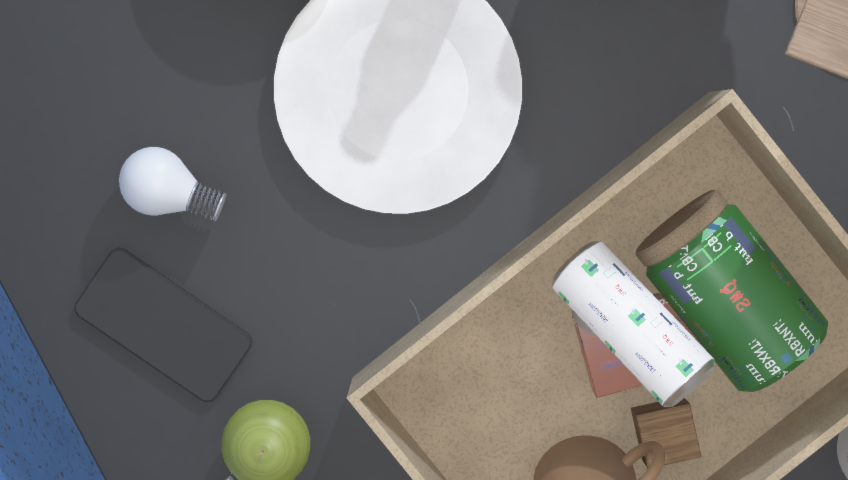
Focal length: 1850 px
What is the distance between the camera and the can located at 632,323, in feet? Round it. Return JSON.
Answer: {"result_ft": 5}
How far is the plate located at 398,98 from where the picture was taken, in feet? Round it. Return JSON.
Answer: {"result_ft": 5}
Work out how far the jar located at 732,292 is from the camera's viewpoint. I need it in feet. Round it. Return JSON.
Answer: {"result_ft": 5}
